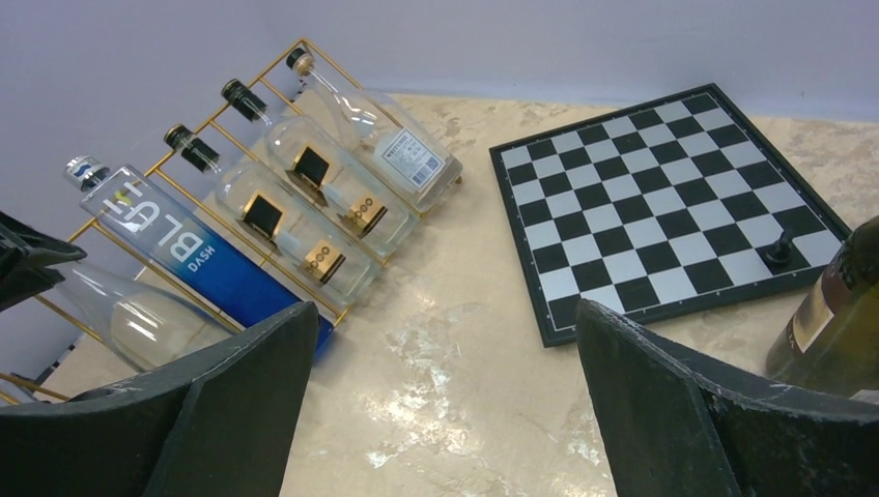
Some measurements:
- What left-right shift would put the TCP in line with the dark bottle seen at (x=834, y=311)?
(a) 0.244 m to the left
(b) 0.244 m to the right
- (b)
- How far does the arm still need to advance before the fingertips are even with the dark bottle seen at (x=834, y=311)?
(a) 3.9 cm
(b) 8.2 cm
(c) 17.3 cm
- (b)
